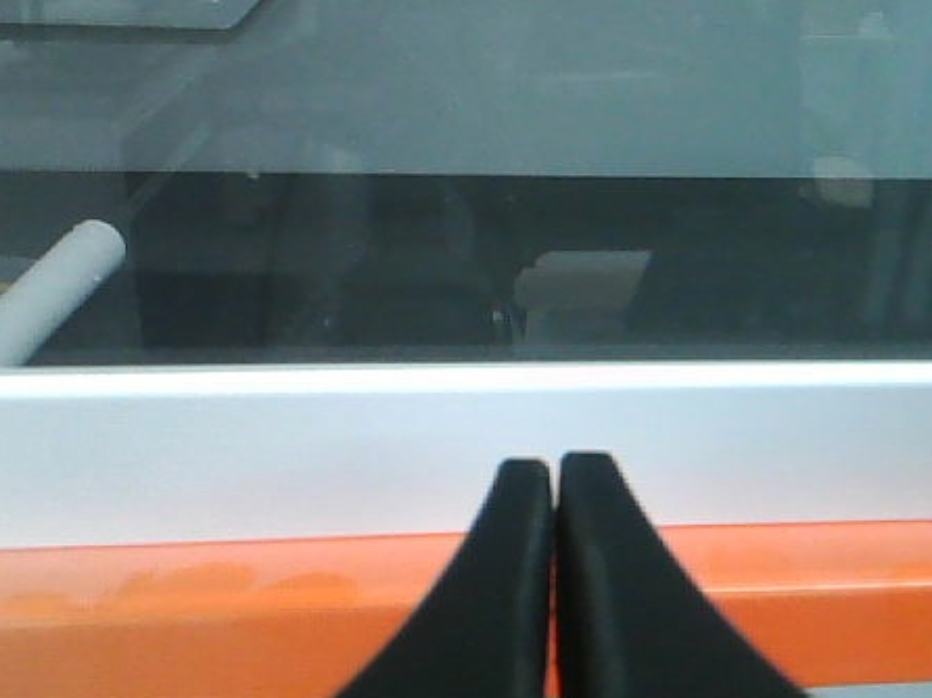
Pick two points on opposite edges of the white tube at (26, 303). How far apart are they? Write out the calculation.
Actual span ~ 3.3 cm
Opposite edges: (11, 287), (53, 331)
Apparent span = sqrt((53 - 11)**2 + (331 - 287)**2) = 61 px
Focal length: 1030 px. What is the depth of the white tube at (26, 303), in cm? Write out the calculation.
Depth = focal length * actual span / apparent span = 1030 * 3.3 / 61 = 55.7 cm
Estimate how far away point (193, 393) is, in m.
0.200
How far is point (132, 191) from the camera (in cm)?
87.1
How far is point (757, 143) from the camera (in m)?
0.982
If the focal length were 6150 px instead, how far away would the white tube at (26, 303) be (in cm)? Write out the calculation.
Depth = focal length * actual span / apparent span = 6150 * 3.3 / 61 = 332.7 cm
